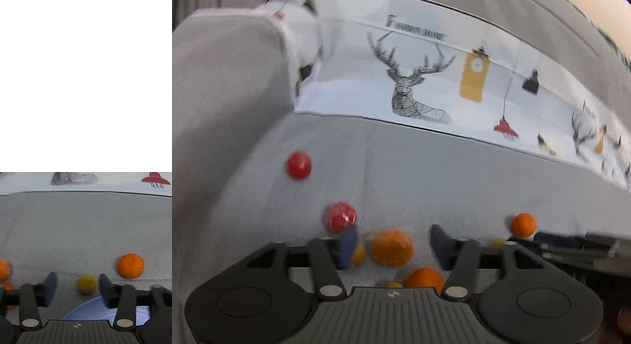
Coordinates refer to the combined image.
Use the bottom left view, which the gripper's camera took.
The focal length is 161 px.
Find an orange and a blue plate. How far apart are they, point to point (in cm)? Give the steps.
Orange: at (130, 265), depth ≈ 20.8 cm
Blue plate: at (92, 310), depth ≈ 17.9 cm
Gap in the image plane ≈ 7.4 cm
Depth gap = 20.8 - 17.9 = 2.9 cm
Total distance = sqrt(gap in the image plane^2 + depth gap^2) = sqrt(7.4^2 + 2.9^2) = 7.9 cm
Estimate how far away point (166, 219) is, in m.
0.279
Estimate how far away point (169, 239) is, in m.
0.249
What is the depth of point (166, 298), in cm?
7.6
